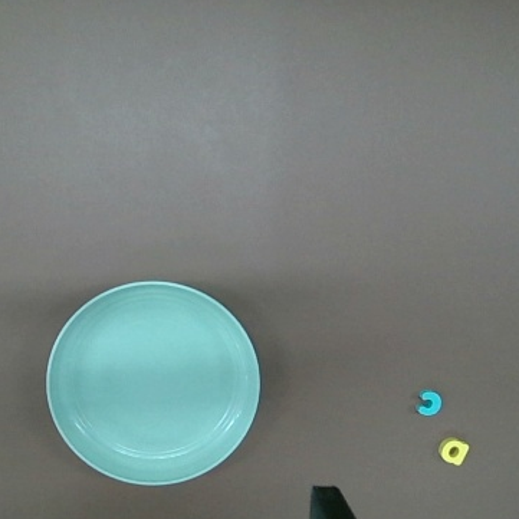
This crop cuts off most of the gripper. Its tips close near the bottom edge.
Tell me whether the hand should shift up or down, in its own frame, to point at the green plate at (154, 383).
down
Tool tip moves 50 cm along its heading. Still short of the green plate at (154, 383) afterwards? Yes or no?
no
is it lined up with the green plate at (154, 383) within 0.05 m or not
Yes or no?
no
